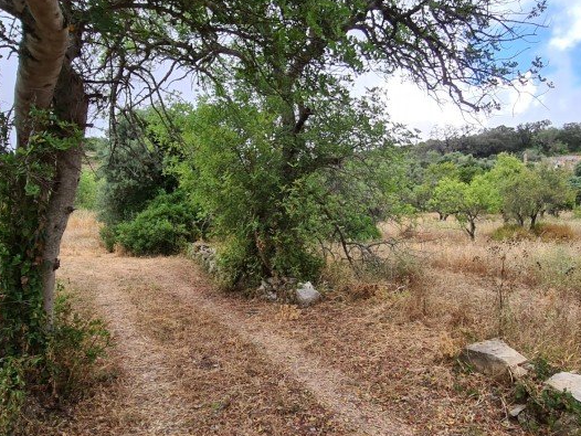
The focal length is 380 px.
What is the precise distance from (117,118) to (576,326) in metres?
6.37

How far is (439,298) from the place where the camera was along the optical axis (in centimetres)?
627

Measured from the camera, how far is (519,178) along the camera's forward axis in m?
18.1

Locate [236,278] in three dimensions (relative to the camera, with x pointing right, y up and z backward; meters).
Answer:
(-1.13, -1.32, -7.95)

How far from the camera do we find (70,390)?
3622mm

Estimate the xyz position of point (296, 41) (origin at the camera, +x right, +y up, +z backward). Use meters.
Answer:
(0.05, 1.37, -3.02)

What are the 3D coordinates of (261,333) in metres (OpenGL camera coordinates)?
(-0.44, -1.77, -5.61)

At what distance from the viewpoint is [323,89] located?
11.0ft

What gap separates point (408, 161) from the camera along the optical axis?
25.4ft

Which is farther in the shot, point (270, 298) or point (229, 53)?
point (270, 298)

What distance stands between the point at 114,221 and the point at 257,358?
12829 mm

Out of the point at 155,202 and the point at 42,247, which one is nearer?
the point at 42,247

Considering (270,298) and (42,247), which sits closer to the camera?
(42,247)

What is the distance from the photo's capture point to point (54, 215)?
362 cm

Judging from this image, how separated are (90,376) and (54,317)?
0.71m

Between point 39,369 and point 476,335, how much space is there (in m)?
4.82

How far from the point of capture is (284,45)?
2.93 m

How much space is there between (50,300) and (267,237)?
426cm

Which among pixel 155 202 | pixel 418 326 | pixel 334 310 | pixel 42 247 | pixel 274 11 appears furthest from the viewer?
pixel 155 202

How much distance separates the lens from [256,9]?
2.77m

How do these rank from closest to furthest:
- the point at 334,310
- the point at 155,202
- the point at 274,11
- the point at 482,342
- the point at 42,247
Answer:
the point at 274,11, the point at 42,247, the point at 482,342, the point at 334,310, the point at 155,202

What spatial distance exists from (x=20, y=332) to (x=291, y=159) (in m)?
5.28

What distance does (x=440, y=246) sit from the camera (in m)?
12.9
